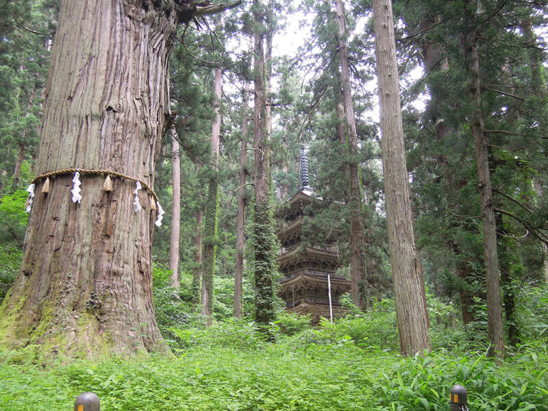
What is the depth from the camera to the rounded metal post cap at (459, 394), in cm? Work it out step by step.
Edge pixels: (458, 384), (458, 404)
Physical size across the line of sight ~ 14.5 cm
Apparent size = 404 - 384 = 20 px
Focal length ~ 390 px
Distance from the camera = focal length * physical size / apparent size = 390 * 14.5 / 20 = 282.8 cm
